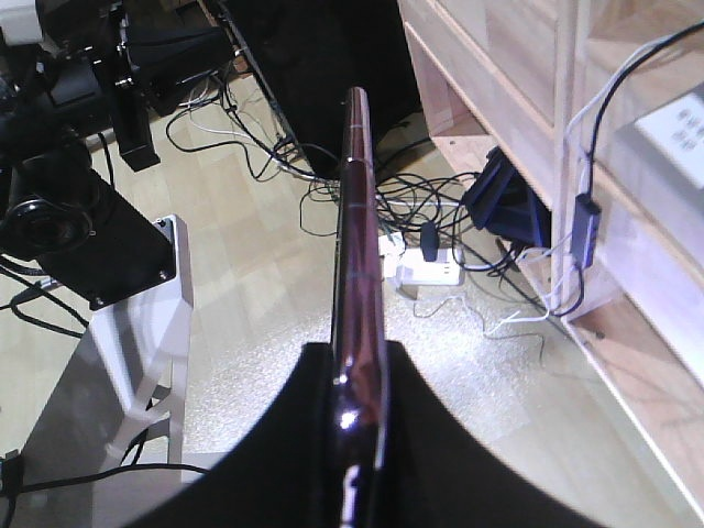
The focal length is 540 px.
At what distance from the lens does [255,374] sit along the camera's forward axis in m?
1.322

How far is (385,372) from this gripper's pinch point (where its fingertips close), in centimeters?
2.4

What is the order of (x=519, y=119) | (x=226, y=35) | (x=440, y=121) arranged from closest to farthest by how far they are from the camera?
(x=226, y=35), (x=519, y=119), (x=440, y=121)

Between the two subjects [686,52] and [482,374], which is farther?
[482,374]

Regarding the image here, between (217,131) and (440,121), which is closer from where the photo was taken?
(440,121)

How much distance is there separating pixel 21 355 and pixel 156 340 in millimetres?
1310

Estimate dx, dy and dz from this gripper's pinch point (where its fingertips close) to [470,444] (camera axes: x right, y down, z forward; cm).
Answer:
(1.6, -0.2, -4.2)

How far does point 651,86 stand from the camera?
494 mm

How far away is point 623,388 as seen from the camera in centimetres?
98.3

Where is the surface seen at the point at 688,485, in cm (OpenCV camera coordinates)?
(52.6, 37.8, 88.4)

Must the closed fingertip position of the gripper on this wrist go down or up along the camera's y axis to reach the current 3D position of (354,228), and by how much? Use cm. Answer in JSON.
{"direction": "up", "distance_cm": 3.5}

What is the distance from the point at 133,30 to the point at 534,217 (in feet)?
2.979

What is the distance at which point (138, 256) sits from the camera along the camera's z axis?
19.46 inches

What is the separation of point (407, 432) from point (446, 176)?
1454 millimetres

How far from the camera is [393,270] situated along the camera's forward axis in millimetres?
1350

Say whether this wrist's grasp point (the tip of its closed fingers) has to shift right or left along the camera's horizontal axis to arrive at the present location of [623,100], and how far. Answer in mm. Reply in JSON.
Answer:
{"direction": "right", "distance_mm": 254}

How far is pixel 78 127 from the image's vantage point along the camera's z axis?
346 mm

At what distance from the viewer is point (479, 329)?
1.237m

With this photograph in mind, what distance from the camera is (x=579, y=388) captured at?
1114 mm

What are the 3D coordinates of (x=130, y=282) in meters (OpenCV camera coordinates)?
(-0.204, 0.030, 0.489)

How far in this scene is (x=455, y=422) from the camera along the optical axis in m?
0.087

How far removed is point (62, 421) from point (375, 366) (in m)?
0.521

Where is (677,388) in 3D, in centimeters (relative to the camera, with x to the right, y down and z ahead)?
(55.0, 24.2, 95.9)

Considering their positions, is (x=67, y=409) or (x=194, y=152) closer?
(x=67, y=409)

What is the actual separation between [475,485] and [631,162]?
22.87 inches

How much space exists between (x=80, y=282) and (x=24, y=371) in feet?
4.143

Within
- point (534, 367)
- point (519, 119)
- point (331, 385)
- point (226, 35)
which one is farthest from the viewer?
point (534, 367)
